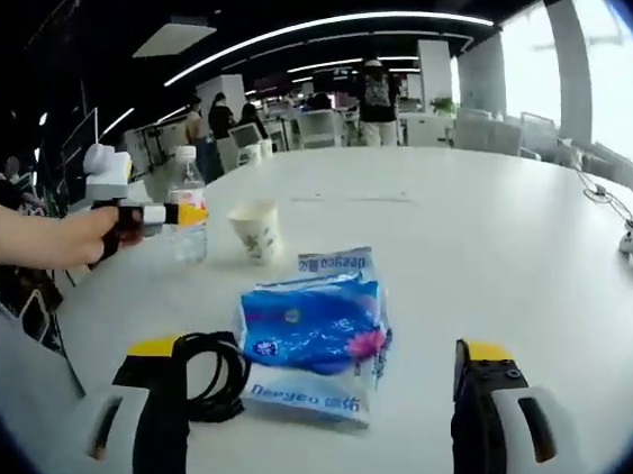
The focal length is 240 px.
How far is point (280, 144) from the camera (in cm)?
347.3
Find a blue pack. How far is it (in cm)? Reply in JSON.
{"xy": [318, 324], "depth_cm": 21.4}
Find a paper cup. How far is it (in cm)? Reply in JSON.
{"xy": [255, 221], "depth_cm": 30.6}
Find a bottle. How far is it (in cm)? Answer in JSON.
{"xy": [186, 189], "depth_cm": 29.3}
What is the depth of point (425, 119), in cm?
252.4
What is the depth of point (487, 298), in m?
0.22
